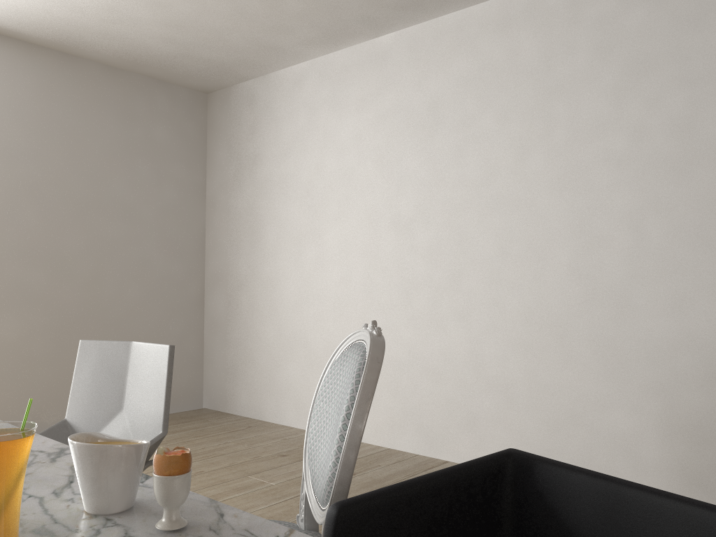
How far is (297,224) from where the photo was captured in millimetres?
4037

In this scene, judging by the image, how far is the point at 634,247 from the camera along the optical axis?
267 cm

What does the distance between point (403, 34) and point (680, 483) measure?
8.64 feet

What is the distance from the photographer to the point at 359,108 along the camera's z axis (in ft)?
12.2

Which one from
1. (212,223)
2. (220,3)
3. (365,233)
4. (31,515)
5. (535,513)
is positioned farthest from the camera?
(212,223)

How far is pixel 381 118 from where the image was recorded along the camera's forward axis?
3605 millimetres

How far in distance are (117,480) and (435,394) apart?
259cm

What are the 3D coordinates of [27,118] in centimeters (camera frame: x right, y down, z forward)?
(-199, -90, 373)

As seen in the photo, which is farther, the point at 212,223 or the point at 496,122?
the point at 212,223

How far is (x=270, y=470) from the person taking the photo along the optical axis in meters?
3.05

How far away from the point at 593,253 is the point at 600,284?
0.14 meters

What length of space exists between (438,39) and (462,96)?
374 millimetres

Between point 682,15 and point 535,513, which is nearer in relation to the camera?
point 535,513

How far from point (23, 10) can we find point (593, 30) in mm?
2913

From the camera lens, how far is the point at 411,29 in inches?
137

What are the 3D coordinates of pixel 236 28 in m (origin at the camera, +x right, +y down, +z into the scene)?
(-0.69, -1.37, 3.52)

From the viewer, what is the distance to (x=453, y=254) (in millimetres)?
3260

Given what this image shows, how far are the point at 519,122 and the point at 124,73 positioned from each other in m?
2.72

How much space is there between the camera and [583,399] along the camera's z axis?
2790 mm

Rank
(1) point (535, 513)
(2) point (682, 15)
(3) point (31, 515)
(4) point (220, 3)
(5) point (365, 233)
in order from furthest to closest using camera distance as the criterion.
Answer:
(5) point (365, 233) → (4) point (220, 3) → (2) point (682, 15) → (1) point (535, 513) → (3) point (31, 515)

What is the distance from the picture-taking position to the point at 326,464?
1.19 m

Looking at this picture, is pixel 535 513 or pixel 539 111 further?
pixel 539 111

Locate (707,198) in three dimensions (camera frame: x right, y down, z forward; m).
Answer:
(1.41, -0.28, 2.49)
